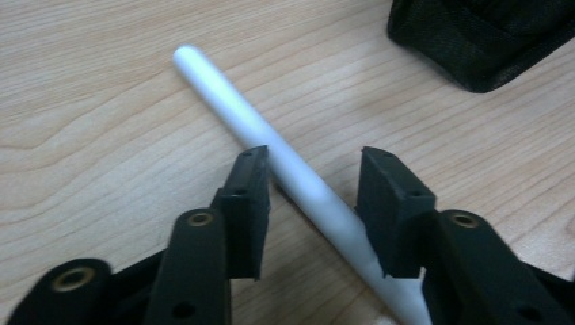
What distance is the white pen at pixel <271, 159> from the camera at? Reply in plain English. The camera is 9.5 cm from the white pen at pixel <271, 159>.
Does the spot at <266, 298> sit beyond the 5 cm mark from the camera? Yes
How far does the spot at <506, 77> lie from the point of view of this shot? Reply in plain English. About 11.8 cm.
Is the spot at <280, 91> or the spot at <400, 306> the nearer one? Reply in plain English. The spot at <400, 306> sits closer.
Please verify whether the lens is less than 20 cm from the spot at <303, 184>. Yes
